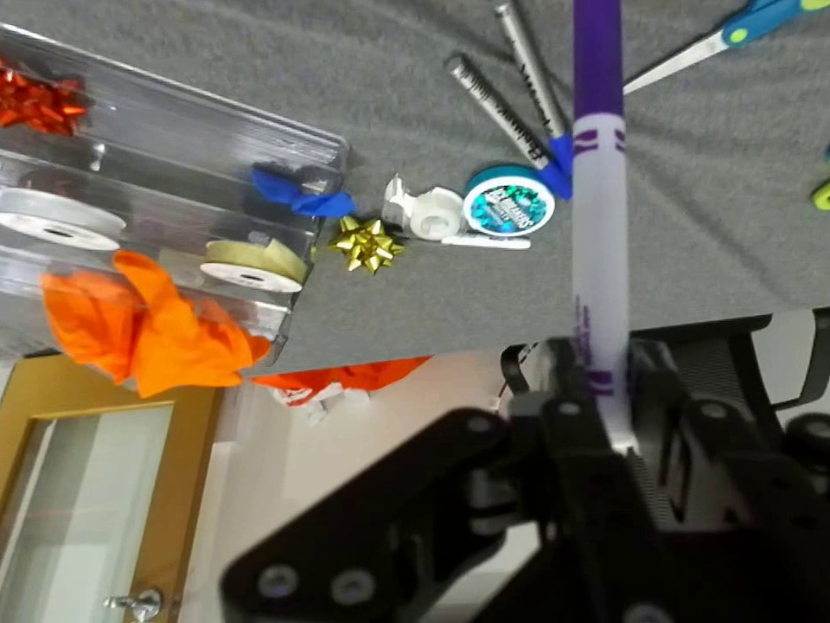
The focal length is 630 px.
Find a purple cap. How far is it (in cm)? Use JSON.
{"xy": [596, 85], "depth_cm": 16.5}
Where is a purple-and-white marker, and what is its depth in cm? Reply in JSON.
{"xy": [600, 215], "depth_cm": 16.3}
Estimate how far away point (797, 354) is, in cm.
155.6
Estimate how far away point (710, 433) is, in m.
0.119
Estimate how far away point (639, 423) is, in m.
0.155
